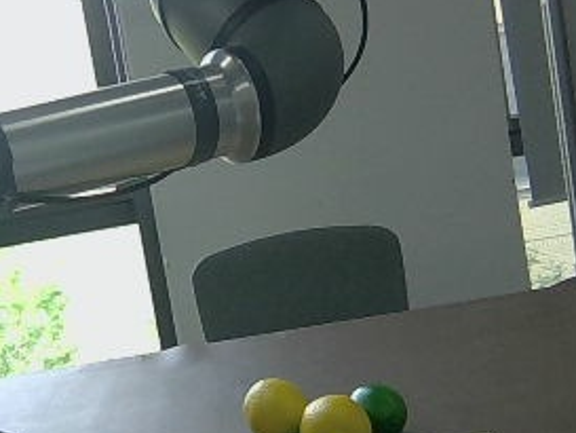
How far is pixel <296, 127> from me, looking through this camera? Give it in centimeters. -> 77.0
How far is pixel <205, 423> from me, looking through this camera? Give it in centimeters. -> 111.7
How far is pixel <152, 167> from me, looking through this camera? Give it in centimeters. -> 72.0
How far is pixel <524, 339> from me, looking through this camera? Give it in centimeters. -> 125.0
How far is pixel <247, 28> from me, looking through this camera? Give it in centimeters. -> 74.8
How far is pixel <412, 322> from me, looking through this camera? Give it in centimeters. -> 139.7
